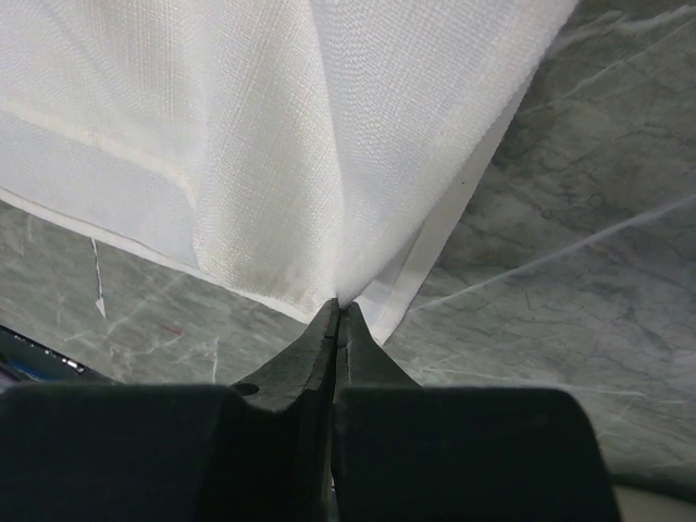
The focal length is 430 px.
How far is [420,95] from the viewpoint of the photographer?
0.378ft

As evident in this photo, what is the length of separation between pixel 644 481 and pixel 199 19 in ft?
0.929

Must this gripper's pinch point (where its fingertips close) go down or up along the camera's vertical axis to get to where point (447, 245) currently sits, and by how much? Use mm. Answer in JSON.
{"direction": "up", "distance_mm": 23}

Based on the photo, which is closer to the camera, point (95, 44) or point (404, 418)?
point (404, 418)

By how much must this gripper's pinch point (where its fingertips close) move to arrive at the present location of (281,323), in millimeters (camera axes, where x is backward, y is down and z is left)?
(-71, 15, 33)

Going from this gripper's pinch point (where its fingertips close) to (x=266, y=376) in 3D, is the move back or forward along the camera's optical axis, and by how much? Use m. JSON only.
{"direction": "back", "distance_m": 0.067}

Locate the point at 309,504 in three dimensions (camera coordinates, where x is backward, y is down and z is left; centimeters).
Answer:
(-7.1, 4.1, 0.8)

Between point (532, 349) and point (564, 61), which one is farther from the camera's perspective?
point (532, 349)

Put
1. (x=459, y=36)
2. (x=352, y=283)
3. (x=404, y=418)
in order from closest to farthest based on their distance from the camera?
(x=404, y=418) → (x=459, y=36) → (x=352, y=283)

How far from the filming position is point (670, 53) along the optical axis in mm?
98

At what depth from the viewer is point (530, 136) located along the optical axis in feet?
0.394

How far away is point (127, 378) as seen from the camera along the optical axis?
1.118ft

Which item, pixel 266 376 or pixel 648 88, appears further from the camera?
pixel 648 88

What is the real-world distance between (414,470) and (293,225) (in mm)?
143

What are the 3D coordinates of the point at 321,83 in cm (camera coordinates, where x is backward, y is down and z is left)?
(-12.7, -5.2, 1.0)

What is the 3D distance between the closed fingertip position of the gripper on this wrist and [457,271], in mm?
47

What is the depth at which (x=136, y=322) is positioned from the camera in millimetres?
269

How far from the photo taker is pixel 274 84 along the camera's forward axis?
130mm

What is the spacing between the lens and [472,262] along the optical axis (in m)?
0.156

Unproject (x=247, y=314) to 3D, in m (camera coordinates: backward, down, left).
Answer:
(-0.224, 0.029, 0.057)

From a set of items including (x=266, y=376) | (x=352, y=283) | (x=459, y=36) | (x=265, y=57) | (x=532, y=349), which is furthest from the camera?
(x=532, y=349)

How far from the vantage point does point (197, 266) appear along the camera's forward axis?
207mm

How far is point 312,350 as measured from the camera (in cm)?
9.7

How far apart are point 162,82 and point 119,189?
0.215ft

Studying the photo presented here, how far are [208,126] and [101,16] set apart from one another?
44mm

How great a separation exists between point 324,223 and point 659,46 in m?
0.110
